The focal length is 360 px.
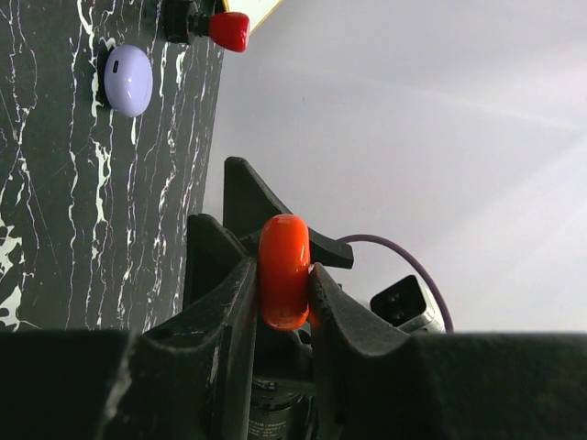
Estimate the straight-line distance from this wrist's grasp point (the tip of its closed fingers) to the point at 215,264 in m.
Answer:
0.04

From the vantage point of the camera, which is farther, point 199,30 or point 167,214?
point 167,214

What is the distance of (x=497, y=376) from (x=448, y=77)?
2.460 ft

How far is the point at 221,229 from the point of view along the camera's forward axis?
0.539 feet

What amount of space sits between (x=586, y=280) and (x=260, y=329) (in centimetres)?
84.3

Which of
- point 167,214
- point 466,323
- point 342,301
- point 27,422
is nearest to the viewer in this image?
point 27,422

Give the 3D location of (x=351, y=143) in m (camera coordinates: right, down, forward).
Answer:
(0.124, -0.152, 0.690)

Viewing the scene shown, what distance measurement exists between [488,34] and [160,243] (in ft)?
2.21

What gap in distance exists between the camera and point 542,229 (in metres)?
0.71

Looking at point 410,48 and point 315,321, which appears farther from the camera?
point 410,48

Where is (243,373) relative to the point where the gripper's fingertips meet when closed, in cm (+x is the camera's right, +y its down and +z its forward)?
(-1.0, 2.3, -5.1)

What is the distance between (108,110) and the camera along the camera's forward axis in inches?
10.26

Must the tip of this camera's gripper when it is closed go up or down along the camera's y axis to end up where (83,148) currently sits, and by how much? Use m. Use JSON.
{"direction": "up", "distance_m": 0.068}

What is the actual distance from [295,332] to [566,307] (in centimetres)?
82.8

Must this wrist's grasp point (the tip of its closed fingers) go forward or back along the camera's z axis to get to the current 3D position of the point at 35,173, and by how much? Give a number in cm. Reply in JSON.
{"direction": "forward", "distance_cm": 4.4}

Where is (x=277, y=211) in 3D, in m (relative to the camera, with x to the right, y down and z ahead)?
(-0.006, -0.008, 0.247)

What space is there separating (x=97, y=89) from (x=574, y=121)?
801mm

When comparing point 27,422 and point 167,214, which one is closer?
point 27,422

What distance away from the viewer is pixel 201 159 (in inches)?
23.63

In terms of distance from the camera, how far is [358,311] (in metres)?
0.09

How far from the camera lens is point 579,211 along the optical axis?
2.311 feet

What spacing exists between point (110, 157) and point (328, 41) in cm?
51.7

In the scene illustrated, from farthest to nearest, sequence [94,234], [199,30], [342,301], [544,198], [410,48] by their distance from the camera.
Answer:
[544,198], [410,48], [199,30], [94,234], [342,301]

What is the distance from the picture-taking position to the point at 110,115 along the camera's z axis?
265 mm

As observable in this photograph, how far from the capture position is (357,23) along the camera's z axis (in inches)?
25.54

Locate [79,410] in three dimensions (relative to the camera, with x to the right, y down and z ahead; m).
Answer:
(-0.017, 0.016, 0.030)

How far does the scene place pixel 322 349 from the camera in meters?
0.09
